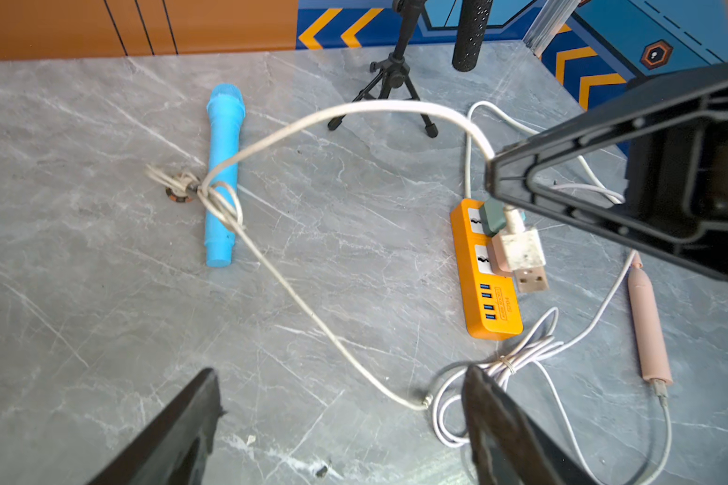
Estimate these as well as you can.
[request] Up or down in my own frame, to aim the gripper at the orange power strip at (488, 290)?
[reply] down
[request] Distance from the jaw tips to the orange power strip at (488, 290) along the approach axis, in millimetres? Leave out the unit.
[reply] 215
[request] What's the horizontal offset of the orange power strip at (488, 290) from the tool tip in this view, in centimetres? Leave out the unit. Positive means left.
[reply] -16.5
